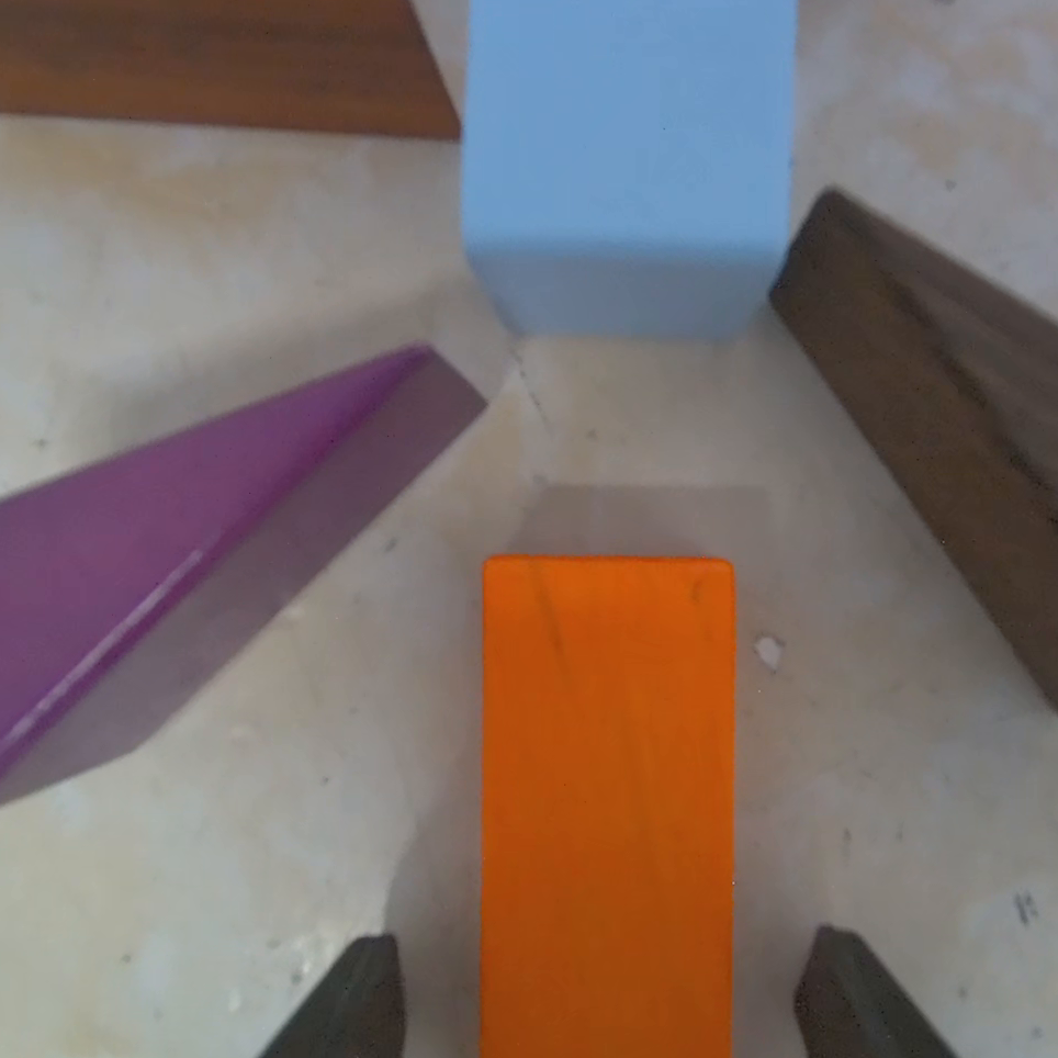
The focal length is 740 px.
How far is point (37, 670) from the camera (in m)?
0.071
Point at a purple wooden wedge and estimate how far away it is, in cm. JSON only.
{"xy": [57, 611], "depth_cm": 7.2}
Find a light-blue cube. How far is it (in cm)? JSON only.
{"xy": [636, 17], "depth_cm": 7.1}
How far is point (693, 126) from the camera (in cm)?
7.1
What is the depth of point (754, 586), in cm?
9.4
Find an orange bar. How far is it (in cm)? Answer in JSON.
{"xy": [606, 941], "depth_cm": 7.7}
